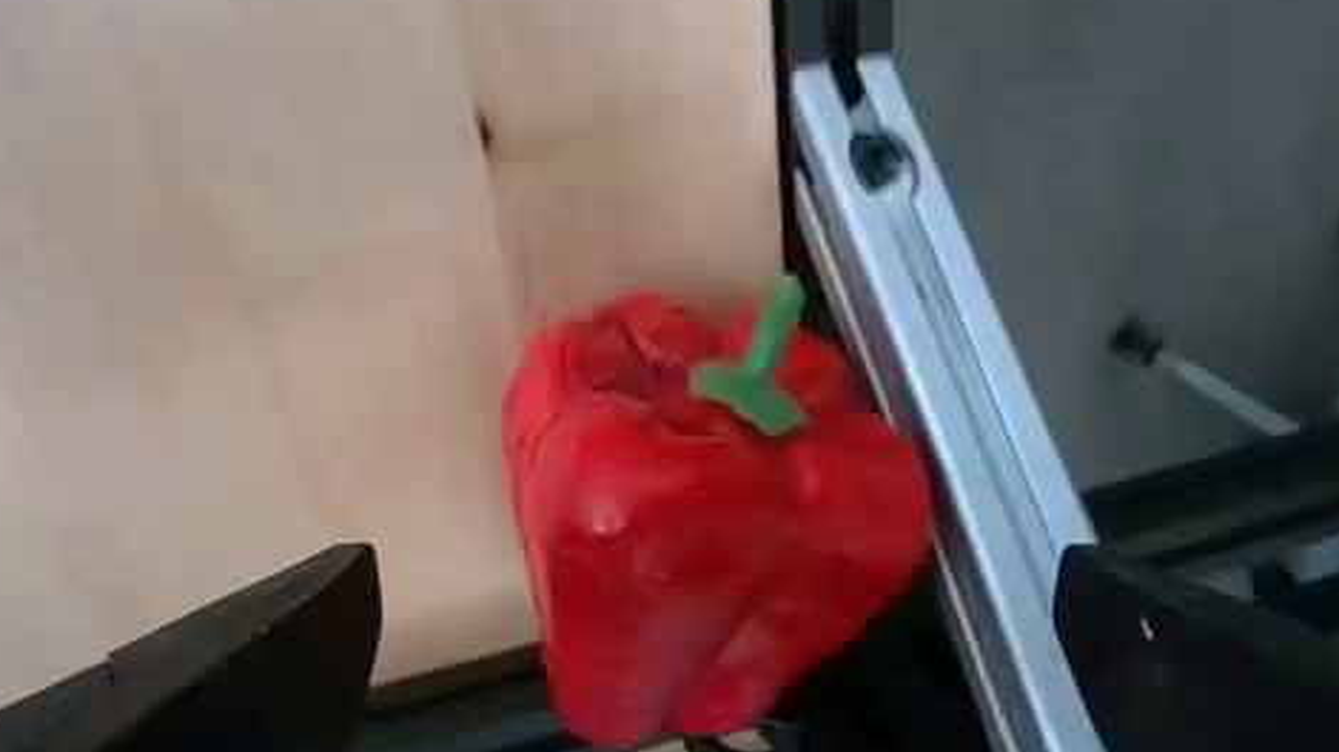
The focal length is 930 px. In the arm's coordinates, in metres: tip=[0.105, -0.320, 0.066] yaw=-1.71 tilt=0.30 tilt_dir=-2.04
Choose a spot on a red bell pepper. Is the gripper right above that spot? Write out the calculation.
Red bell pepper: at (696, 522)
Spot straight below the gripper: (645, 460)
Gap right in the image ≈ 0.006 m
Gap up in the image ≈ -0.009 m
Image right, in the arm's axes = (cos(yaw), sin(yaw)) = (cos(-1.71), sin(-1.71)) = (-0.139, -0.990)
Image up, in the arm's axes = (-sin(yaw), cos(yaw)) = (0.990, -0.139)
Move = gap right × image right + gap up × image up = 0.006 × (-0.139, -0.990) + (-0.009) × (0.990, -0.139) = (-0.010, -0.005) m
New position = tip + move = (0.105, -0.320) + (-0.010, -0.005) = (0.095, -0.325) m
Distance to move = √((-0.010)² + (-0.005)²) = 0.011 m
Lined up (within 0.02 m)? 0.011 < 0.02, so yes
